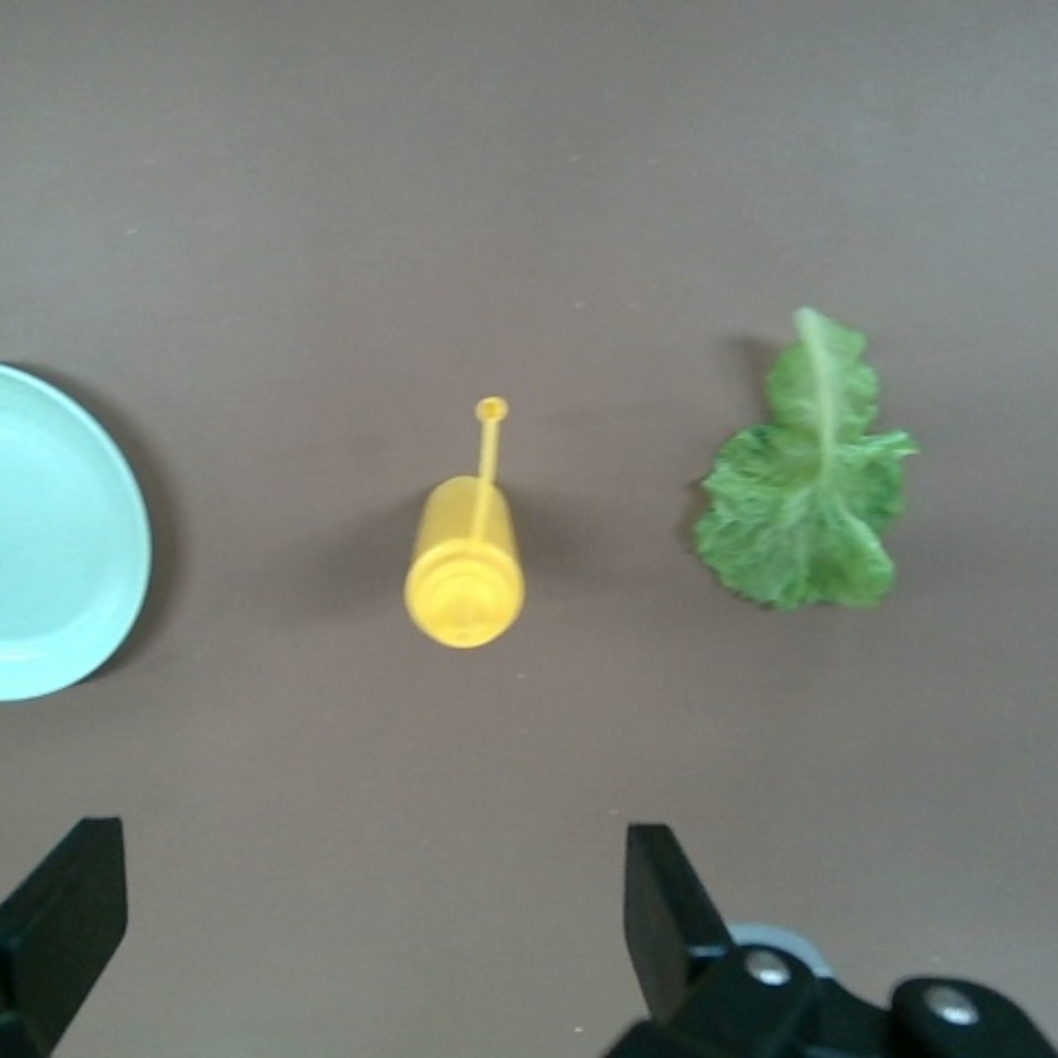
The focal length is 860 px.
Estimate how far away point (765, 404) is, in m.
0.469
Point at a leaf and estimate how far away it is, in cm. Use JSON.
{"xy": [803, 486], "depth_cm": 45.9}
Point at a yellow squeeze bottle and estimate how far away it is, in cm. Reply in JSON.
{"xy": [466, 574], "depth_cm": 34.1}
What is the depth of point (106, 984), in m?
0.582
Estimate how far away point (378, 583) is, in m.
0.501
